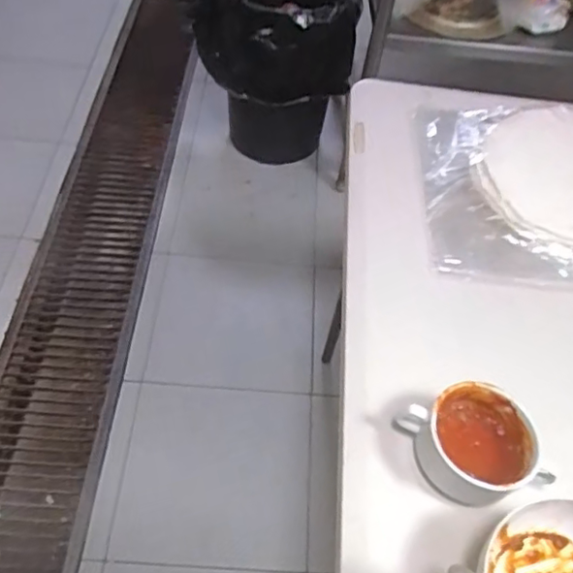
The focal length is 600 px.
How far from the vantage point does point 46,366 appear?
153.0 centimetres

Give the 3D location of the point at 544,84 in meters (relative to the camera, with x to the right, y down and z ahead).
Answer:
(0.724, -0.565, 1.727)

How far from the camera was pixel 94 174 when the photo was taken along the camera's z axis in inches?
80.16

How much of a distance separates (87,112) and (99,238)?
607mm

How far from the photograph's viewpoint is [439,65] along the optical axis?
1.652 metres

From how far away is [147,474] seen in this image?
1339mm

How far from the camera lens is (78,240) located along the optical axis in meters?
1.833

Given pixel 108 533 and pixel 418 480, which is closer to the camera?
pixel 418 480

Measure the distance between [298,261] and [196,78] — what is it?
0.990 meters

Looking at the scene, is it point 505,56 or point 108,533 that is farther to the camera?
point 505,56

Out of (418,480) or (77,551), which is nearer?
(418,480)

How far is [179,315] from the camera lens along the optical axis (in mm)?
1638

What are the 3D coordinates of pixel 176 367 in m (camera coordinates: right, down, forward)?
(-0.281, 0.209, 1.531)

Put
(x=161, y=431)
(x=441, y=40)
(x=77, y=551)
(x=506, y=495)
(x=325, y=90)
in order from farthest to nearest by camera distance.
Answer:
(x=325, y=90) → (x=441, y=40) → (x=161, y=431) → (x=77, y=551) → (x=506, y=495)

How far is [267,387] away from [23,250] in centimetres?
78.5

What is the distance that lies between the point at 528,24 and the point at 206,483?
4.540 feet

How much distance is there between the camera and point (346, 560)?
1.694 ft

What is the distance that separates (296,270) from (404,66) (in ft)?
2.052

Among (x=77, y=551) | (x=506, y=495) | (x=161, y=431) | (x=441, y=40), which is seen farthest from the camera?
(x=441, y=40)

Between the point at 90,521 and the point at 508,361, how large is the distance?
983 mm

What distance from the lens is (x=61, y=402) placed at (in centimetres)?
147.4

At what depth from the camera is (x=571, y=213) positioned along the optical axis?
2.642 feet

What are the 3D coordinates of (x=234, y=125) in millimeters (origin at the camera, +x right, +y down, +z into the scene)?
(-171, -523, 1992)
